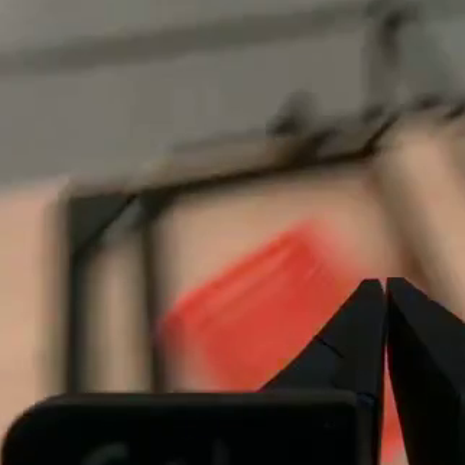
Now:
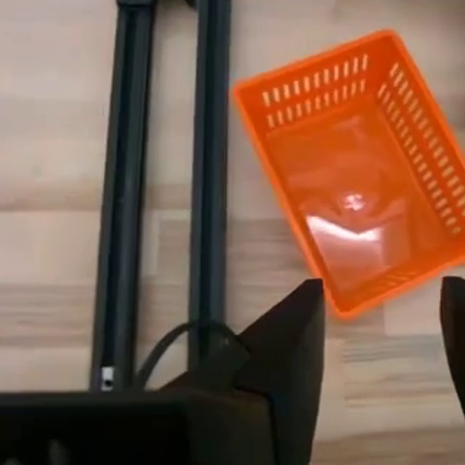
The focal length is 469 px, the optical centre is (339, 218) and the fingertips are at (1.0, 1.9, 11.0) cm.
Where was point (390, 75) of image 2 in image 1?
[313, 263]
